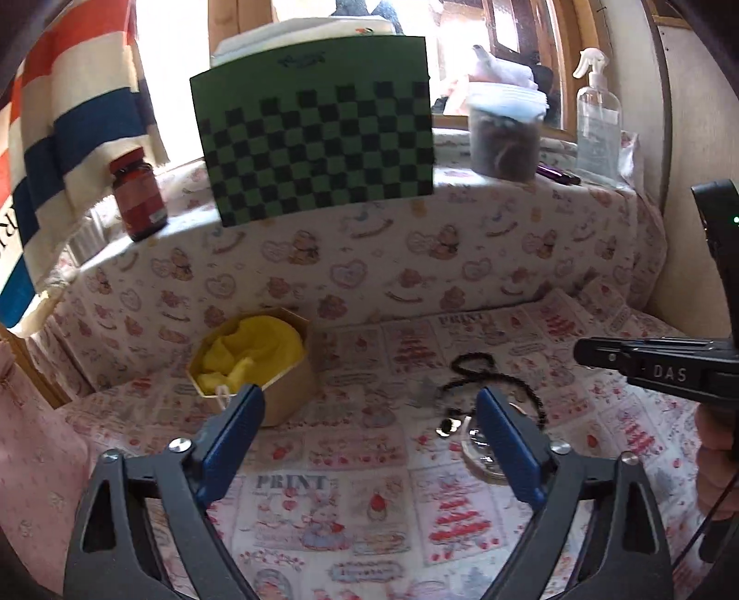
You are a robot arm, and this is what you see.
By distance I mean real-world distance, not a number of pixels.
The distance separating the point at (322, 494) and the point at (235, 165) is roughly 241 millimetres.
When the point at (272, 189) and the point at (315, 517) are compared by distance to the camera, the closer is the point at (315, 517).
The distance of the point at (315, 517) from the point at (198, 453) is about 126 millimetres.
